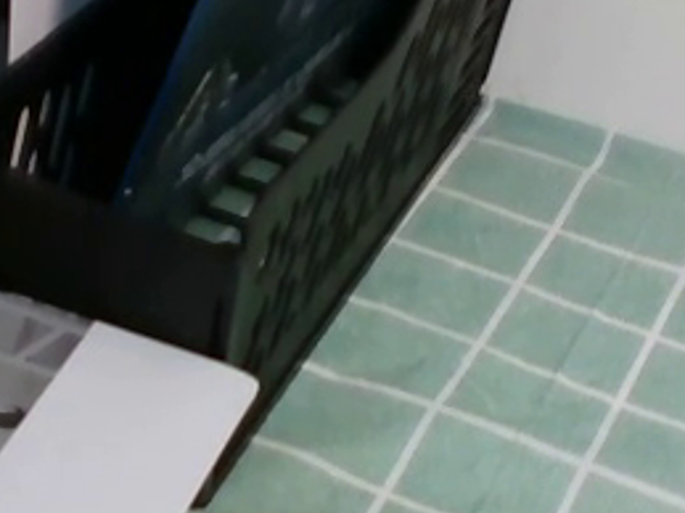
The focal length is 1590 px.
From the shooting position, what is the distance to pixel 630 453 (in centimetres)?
48.4

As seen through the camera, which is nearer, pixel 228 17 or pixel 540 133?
pixel 228 17

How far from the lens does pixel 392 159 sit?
514mm

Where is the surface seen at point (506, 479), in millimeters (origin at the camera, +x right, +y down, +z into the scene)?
(47, 65, 465)

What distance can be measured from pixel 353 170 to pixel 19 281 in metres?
0.10

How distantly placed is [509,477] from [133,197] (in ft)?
0.45

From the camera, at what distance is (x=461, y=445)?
47.4 centimetres

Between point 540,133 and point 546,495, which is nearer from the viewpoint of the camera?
point 546,495

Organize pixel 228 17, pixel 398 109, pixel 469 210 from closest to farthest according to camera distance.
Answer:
pixel 228 17
pixel 398 109
pixel 469 210

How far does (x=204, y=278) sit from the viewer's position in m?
0.40

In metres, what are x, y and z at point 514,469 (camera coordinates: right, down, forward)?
(0.050, 0.062, 0.470)

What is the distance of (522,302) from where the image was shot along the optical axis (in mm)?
532

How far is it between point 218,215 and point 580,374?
0.13m

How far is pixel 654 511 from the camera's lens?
466 millimetres

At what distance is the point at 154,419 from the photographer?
0.39 meters

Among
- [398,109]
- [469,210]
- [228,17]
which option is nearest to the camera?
[228,17]

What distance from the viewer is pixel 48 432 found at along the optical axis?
15.14 inches

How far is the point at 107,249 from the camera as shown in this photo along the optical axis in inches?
15.81

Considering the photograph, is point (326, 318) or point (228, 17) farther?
point (326, 318)

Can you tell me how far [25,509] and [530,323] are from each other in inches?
8.37

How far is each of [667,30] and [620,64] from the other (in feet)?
0.07

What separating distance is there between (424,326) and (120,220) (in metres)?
0.15

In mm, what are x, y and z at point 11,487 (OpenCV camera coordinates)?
(-78, 54, 368)
